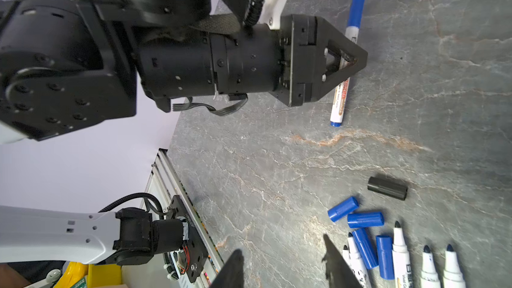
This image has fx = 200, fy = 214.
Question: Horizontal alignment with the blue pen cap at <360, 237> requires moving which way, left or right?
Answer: right

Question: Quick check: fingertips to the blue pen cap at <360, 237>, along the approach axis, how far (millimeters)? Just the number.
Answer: 81

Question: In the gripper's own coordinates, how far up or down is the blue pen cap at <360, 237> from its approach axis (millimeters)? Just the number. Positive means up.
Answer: -83

